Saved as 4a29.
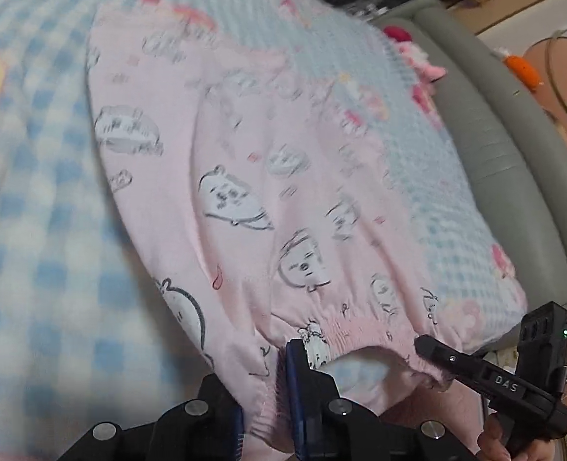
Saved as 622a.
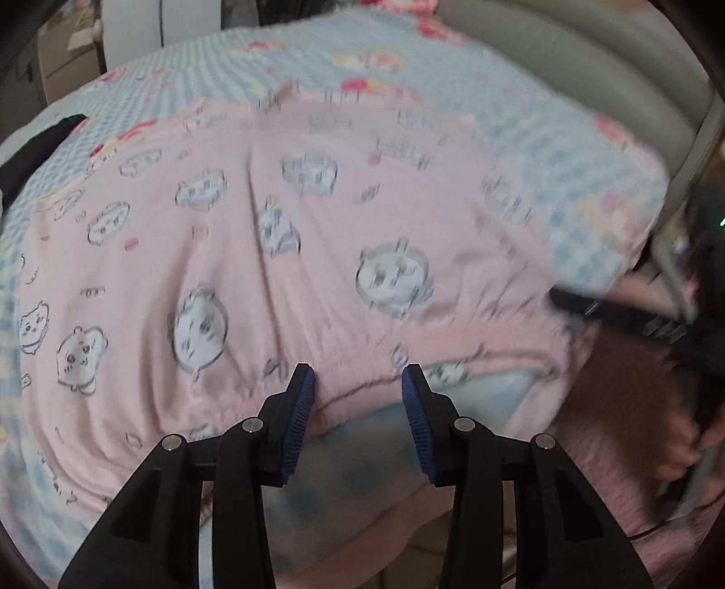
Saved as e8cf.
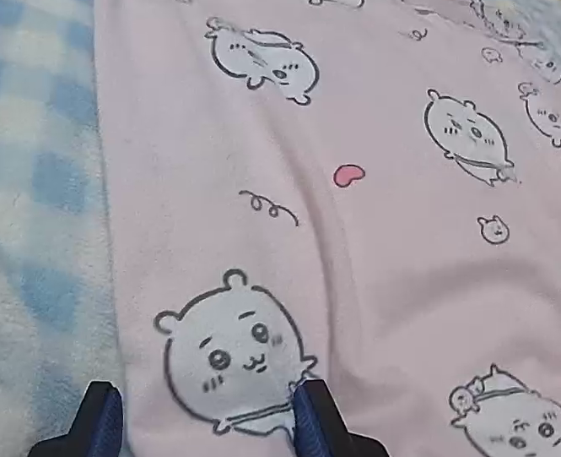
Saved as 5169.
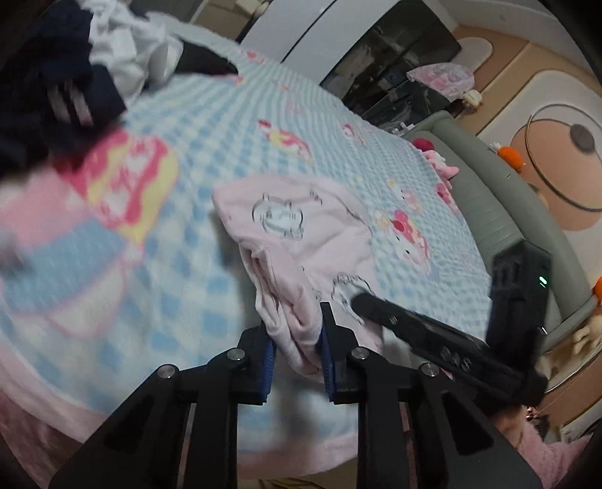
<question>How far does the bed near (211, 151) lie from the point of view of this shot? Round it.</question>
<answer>9 inches</answer>
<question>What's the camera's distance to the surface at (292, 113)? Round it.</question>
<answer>22 inches</answer>
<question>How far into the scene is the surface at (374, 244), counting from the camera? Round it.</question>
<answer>14 inches</answer>
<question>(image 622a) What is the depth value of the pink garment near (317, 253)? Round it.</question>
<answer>6 inches</answer>
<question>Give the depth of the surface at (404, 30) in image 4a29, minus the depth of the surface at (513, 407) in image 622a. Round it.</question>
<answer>35 inches</answer>
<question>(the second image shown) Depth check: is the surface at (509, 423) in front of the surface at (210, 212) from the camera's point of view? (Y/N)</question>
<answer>Y</answer>
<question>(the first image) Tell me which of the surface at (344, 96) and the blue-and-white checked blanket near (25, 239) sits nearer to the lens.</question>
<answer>The blue-and-white checked blanket near (25, 239)</answer>
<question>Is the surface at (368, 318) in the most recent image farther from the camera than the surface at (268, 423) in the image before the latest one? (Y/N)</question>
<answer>Y</answer>
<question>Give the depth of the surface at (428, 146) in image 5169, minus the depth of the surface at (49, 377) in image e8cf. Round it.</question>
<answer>38 inches</answer>
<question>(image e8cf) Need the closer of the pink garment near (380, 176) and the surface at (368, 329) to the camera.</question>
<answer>The surface at (368, 329)</answer>
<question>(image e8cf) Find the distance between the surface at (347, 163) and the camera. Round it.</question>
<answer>6 inches</answer>
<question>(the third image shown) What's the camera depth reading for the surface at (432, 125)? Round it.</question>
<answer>7 inches</answer>
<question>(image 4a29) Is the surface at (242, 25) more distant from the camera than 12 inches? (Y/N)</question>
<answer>Y</answer>
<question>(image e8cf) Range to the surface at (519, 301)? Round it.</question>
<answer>6 inches</answer>
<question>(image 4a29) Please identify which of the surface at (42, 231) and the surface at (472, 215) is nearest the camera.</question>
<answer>The surface at (42, 231)</answer>
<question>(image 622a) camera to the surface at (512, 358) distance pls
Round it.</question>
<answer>5 inches</answer>
